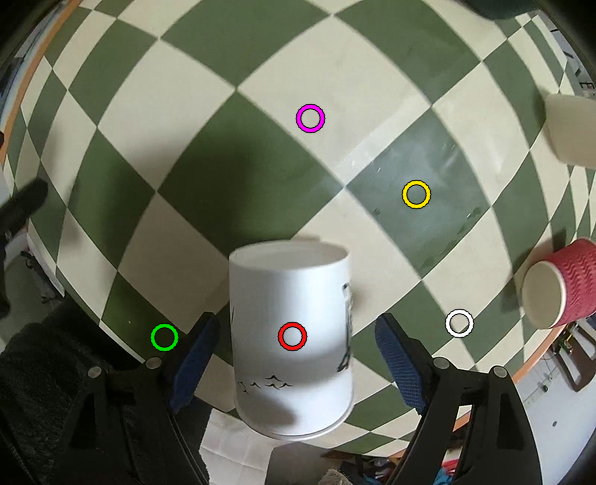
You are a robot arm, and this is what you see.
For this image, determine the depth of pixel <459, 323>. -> About 170 millimeters.
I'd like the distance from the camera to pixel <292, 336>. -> About 92 millimeters.
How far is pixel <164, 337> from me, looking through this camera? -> About 177 millimeters.
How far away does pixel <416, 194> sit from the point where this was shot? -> About 128 millimeters.
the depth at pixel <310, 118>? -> About 113 millimeters.
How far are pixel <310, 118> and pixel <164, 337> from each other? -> About 212 millimeters.
